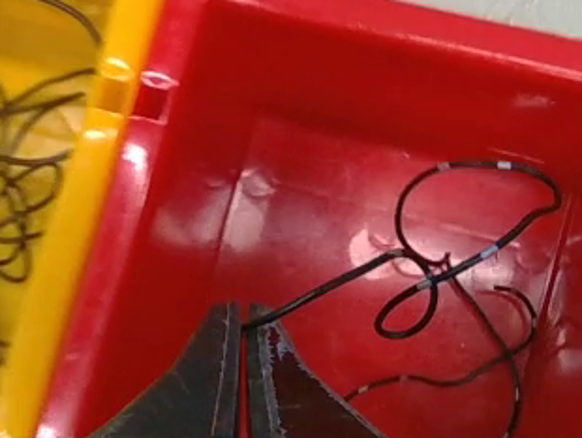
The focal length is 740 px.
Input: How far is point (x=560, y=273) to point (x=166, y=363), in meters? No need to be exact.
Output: 0.11 meters
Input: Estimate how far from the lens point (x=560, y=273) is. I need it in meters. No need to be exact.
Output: 0.21 meters
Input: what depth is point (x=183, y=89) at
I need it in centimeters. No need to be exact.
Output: 16 centimeters
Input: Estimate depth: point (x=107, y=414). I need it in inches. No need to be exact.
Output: 7 inches
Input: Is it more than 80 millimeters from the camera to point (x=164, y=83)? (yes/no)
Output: yes
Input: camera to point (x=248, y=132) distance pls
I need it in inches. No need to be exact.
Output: 9 inches
